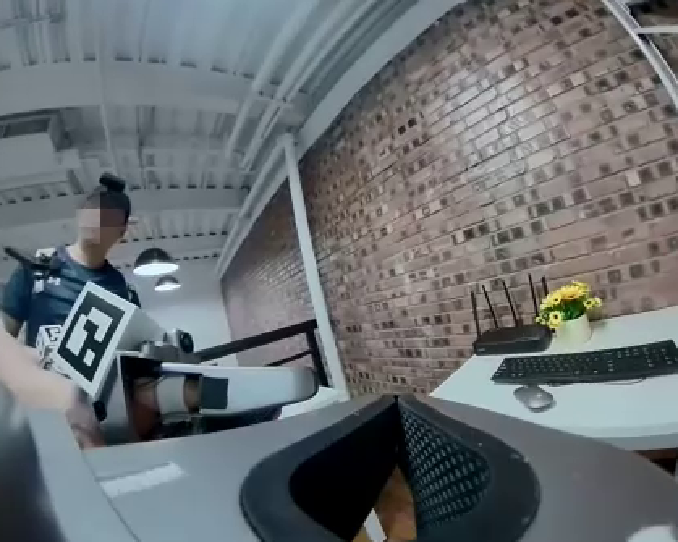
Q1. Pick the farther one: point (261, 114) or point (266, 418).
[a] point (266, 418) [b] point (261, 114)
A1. [b] point (261, 114)

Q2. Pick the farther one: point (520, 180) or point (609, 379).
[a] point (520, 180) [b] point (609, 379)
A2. [a] point (520, 180)

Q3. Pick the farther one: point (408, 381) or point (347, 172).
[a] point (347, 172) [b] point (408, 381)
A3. [a] point (347, 172)

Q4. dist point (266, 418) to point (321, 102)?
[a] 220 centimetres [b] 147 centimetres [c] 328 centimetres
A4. [a] 220 centimetres

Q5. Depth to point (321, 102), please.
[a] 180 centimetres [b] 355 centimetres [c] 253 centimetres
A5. [a] 180 centimetres

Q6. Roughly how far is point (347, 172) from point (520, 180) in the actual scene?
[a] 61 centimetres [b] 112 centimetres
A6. [b] 112 centimetres

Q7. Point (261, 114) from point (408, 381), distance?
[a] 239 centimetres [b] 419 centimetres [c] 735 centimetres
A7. [a] 239 centimetres

